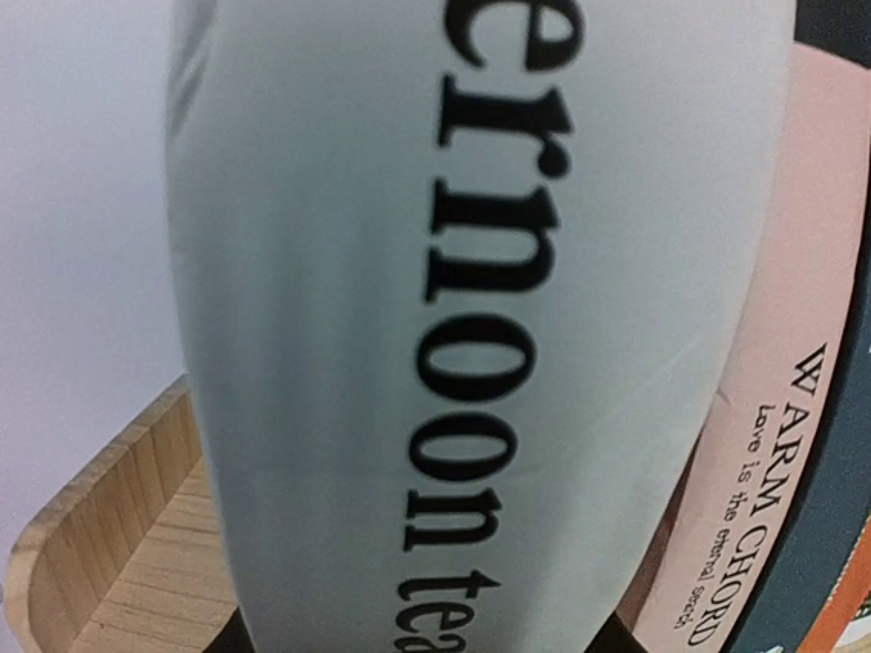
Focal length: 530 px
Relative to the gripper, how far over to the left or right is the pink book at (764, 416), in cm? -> right 7.3
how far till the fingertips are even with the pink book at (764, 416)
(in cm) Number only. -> 1.1
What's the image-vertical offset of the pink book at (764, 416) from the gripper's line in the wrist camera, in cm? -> up 2.2
